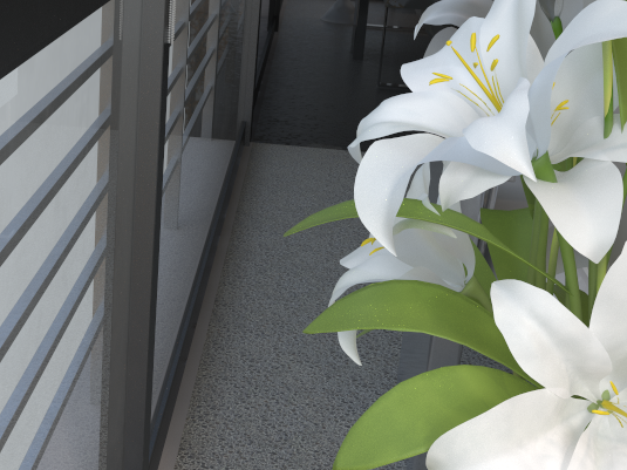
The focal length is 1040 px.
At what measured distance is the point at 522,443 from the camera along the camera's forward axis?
0.66m

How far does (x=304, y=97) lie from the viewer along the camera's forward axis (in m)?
4.11

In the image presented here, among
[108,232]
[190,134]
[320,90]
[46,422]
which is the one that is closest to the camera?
[108,232]

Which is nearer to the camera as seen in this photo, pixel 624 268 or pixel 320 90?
pixel 624 268

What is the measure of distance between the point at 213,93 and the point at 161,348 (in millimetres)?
1350

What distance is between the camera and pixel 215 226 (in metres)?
2.97

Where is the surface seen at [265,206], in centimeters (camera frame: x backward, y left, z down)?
(-347, 16, -9)

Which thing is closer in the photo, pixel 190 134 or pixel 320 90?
pixel 190 134

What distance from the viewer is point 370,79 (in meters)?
4.08

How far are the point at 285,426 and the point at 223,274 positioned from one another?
2.55 ft

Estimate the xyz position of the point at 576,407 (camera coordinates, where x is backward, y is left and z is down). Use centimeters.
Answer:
(-71, -17, 11)

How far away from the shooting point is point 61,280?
1306mm

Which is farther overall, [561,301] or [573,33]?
[561,301]

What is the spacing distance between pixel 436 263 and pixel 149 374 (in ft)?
2.79

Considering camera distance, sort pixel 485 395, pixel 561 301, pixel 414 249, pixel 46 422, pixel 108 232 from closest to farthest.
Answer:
pixel 485 395
pixel 414 249
pixel 561 301
pixel 108 232
pixel 46 422

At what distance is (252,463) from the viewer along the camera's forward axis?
2.07 meters

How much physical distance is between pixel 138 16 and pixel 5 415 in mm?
1027

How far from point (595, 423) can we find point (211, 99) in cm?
293

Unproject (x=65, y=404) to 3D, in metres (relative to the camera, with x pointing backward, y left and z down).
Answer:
(-2.28, 0.55, 0.37)

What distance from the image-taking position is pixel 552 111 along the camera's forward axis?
0.74 m

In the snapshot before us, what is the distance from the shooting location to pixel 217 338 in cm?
255

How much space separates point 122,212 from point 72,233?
0.25m

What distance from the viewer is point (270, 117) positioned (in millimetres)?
4142
